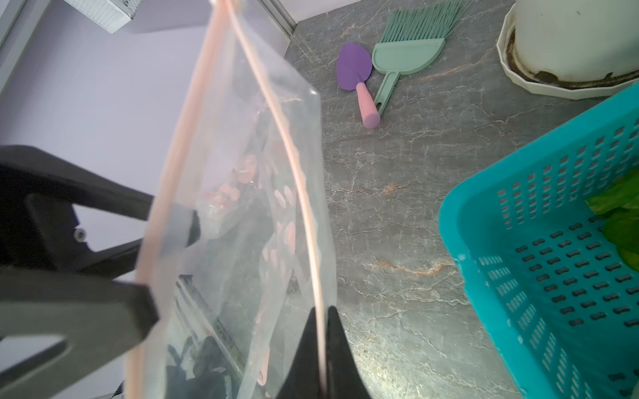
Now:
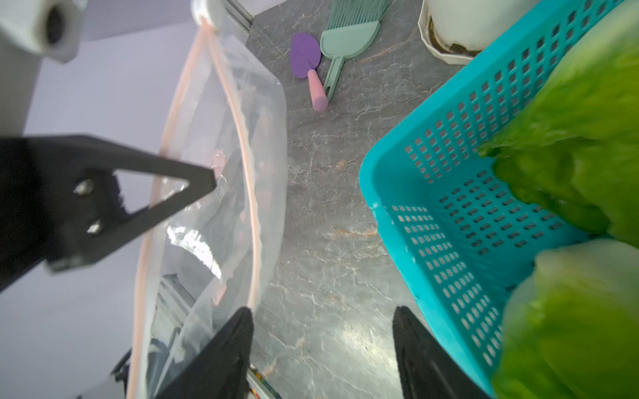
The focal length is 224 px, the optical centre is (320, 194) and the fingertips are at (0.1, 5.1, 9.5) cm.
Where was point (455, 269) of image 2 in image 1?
[551, 346]
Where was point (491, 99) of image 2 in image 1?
[618, 145]
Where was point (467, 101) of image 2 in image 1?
[591, 145]
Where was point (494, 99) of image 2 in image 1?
[621, 146]
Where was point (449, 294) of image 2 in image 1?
[562, 388]
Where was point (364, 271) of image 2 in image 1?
[412, 315]
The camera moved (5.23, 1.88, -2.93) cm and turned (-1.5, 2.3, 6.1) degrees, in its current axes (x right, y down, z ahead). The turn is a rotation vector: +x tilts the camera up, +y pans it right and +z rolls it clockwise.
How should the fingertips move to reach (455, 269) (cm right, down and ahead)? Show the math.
Same point in image 1: (551, 346)
Lens distortion: small
Without the rotation = (551, 346) rotated by (1.5, -2.3, -6.1) degrees = (543, 308)
Parallax in x = 543 - 455 = 88 px
Pixels from centre = 543 - 320 = 223 px
Depth = (focal length · move right - pixels from centre · move ahead) / parallax = (224 · 5.23 - 223 · (-2.93)) / 88 = (1171.52 - (-653.39)) / 88 = 1824.91 / 88 = 20.7 cm
Right of the camera ≈ 12.4 cm
Down from the camera ≈ 6.5 cm
Offset = (right, down, depth) - fingertips = (12.4, 6.5, 20.7) - (0.1, 5.1, 9.5) = (12.3, 1.4, 11.2) cm
Is that point where the fingertips would close? no
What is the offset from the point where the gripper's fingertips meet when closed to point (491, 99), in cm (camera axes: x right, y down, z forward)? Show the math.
Same point in image 1: (618, 145)
Lens distortion: small
Without the rotation = (618, 145) rotated by (1.5, -2.3, -6.1) degrees = (590, 112)
Parallax in x = 590 - 491 = 99 px
Pixels from centre = 590 - 320 = 270 px
Depth = (focal length · move right - pixels from centre · move ahead) / parallax = (224 · 5.23 - 270 · (-2.93)) / 99 = (1171.52 - (-791.1)) / 99 = 1962.62 / 99 = 19.8 cm
Right of the camera ≈ 15.1 cm
Down from the camera ≈ -7.8 cm
Offset = (right, down, depth) - fingertips = (15.1, -7.8, 19.8) - (0.1, 5.1, 9.5) = (15.0, -12.9, 10.3) cm
Is that point where the fingertips would close? no
